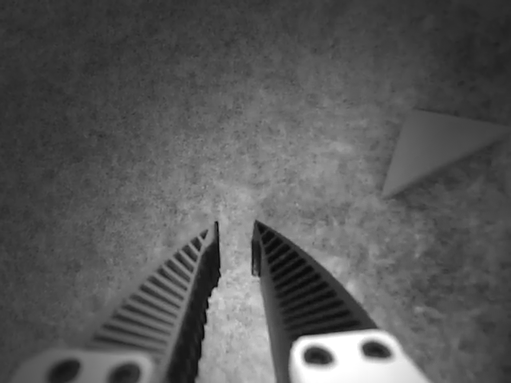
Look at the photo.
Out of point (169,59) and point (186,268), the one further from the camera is point (169,59).
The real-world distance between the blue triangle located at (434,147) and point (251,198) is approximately 6.5 cm.
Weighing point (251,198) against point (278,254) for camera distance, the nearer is point (278,254).
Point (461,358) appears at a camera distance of 11.7 cm.
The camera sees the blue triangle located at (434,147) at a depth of 12.1 cm.
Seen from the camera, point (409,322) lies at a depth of 12.2 cm.
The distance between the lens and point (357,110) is 13.1 cm.
